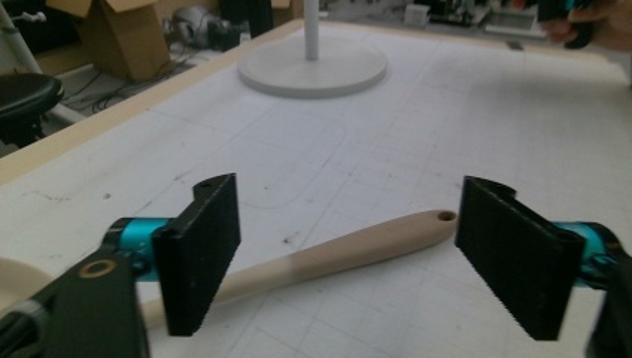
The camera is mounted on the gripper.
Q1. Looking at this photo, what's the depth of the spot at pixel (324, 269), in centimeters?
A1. 18.7 cm.

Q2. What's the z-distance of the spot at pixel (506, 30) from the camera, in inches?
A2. 115.3 in.

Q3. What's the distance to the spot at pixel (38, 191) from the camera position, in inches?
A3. 10.1 in.

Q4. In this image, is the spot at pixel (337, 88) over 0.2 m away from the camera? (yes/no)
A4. Yes.

